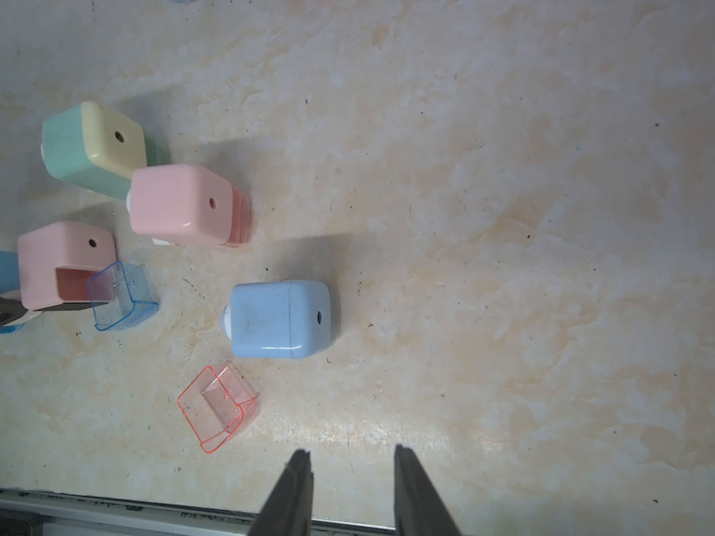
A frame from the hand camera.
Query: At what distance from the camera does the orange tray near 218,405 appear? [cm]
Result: 30.0 centimeters from the camera.
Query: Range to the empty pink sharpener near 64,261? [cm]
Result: Somewhere near 28.7 centimeters.
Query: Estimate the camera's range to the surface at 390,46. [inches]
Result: Approximately 11.5 inches.
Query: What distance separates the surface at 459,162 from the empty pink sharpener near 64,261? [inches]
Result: ~15.0 inches
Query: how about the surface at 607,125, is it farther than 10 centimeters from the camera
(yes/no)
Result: yes
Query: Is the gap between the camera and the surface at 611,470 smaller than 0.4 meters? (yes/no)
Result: yes
